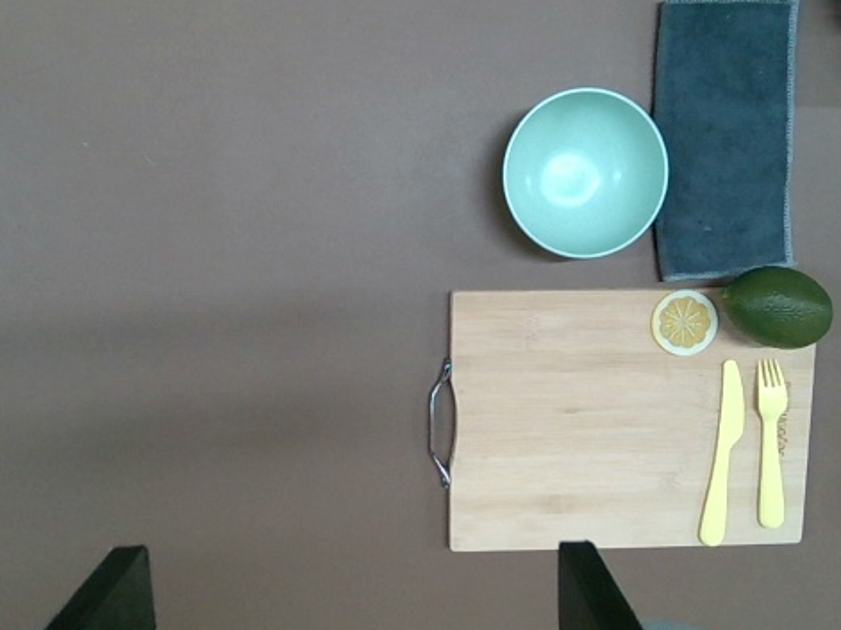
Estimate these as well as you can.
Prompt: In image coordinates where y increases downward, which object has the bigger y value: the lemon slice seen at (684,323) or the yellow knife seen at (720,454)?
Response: The yellow knife

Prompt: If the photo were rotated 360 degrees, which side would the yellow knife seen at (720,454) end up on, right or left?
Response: Right

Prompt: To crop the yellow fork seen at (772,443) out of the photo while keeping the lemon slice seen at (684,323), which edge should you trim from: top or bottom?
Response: Bottom

